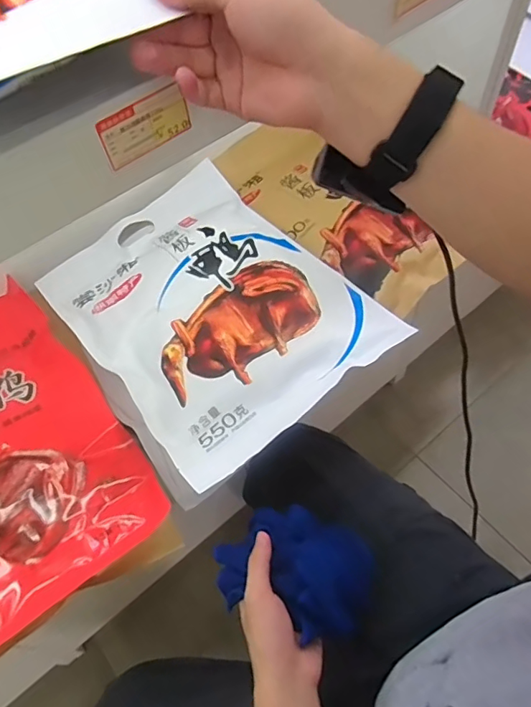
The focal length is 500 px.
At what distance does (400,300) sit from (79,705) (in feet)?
3.371

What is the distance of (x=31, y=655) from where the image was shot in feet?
3.059

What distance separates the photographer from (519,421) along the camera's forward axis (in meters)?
1.152

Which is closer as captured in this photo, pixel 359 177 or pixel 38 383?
pixel 359 177

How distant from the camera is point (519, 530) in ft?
3.712

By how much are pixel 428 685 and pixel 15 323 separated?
2.121 feet

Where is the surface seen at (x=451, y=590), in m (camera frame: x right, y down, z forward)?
(0.201, 0.255, 0.542)

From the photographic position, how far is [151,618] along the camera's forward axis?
40.79 inches

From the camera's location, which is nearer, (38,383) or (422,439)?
(38,383)

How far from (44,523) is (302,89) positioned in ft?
1.547

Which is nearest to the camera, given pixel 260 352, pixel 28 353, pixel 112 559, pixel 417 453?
pixel 112 559

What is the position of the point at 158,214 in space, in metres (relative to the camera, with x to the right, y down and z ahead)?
(-0.158, -0.206, 0.746)

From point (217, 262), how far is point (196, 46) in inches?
14.71

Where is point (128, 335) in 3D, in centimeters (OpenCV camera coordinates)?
(-17.9, -2.4, 65.5)

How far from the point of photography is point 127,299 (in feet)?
2.215

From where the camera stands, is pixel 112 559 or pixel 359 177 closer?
pixel 359 177

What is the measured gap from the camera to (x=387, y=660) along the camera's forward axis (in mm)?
517

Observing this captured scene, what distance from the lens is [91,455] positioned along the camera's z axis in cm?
56.7

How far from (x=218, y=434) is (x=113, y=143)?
33.1cm

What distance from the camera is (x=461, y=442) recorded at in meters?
1.222

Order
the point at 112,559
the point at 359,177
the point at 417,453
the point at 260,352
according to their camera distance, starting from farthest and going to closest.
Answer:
the point at 417,453 → the point at 260,352 → the point at 112,559 → the point at 359,177

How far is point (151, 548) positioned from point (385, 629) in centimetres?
26.5

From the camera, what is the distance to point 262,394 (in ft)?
1.923
